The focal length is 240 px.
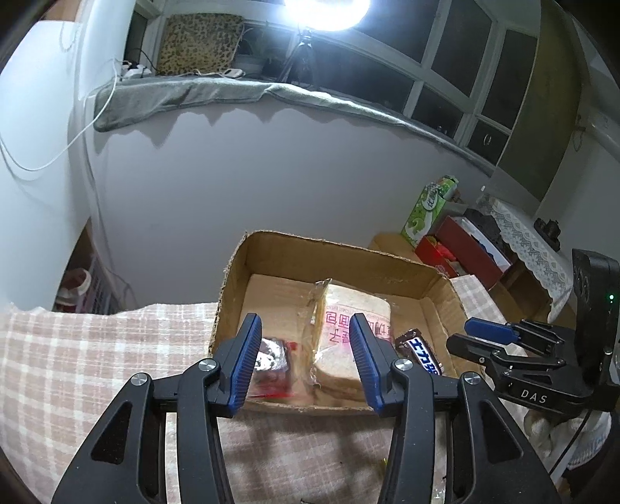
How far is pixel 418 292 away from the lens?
30.5 centimetres

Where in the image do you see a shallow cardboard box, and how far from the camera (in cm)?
(329, 252), 26.5 cm

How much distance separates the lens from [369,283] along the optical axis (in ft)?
0.96

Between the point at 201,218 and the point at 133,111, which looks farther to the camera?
the point at 201,218

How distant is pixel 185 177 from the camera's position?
1.652 feet

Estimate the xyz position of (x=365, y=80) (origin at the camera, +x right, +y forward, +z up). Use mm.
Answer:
(355, 1103, 1053)

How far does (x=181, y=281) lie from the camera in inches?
28.50

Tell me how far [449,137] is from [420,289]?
1975 millimetres

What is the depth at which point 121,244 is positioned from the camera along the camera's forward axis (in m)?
0.54

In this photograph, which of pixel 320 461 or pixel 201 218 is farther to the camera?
pixel 201 218

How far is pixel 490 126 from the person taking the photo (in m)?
1.34

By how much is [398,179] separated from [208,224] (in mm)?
617

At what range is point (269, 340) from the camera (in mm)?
187

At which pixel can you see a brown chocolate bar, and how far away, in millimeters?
(421, 351), 222 millimeters

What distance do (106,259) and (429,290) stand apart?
825 mm

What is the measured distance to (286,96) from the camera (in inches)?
17.66

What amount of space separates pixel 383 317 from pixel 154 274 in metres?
0.71

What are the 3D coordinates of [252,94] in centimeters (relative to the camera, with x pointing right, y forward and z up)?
(-11.6, 42.0, 35.3)

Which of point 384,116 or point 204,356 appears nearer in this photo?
point 204,356

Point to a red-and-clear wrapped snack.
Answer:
(273, 359)
